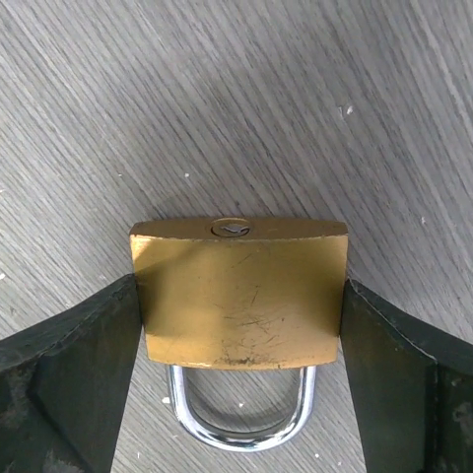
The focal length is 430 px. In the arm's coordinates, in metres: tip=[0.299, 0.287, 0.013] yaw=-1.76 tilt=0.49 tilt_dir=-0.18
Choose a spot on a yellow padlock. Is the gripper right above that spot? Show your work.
Yellow padlock: pixel (240, 278)
Spot straight below the gripper: (239, 285)
Error right in the image ≈ 0.001 m
Error up in the image ≈ 0.011 m
Image right, in the arm's axes = (cos(yaw), sin(yaw)) = (cos(-1.76), sin(-1.76)) = (-0.188, -0.982)
Image up, in the arm's axes = (-sin(yaw), cos(yaw)) = (0.982, -0.188)
Move = error right * image right + error up * image up = 0.001 * (-0.188, -0.982) + 0.011 * (0.982, -0.188) = (0.011, -0.003) m
Goal = tip + move = (0.299, 0.287) + (0.011, -0.003) = (0.310, 0.284) m
Length of the move = sqrt(0.011^2 + (-0.003)^2) = 0.011 m
Lined up (within 0.02 m)? 0.011 < 0.02, so yes
